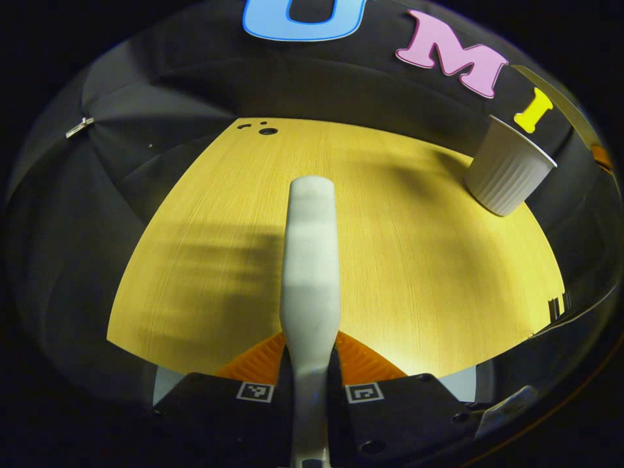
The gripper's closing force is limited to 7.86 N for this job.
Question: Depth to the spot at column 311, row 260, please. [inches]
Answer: 4.7 inches

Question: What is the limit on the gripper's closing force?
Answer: 7.86 N

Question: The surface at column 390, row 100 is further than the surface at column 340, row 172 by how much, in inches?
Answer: 2.7 inches

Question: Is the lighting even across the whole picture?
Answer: No, the middle is brightly lit while the edges are very dark.

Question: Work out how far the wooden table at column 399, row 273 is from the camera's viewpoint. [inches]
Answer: 10.8 inches

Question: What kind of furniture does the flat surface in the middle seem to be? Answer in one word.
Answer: Table

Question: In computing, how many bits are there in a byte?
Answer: Eight bits

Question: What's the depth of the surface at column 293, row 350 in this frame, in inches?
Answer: 3.9 inches

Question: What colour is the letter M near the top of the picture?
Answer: The letter M is pink.

